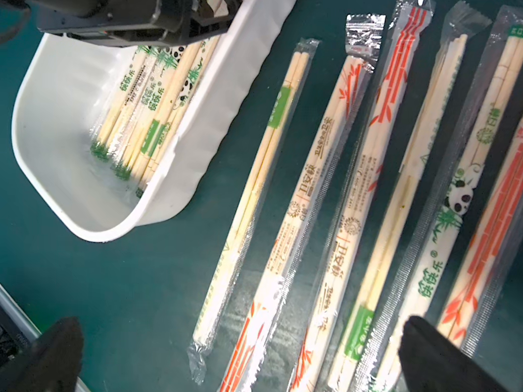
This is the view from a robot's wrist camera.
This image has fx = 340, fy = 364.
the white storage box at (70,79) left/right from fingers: 14.7 cm to the left
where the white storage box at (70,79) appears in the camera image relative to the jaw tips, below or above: above
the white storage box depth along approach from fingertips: 23.3 cm
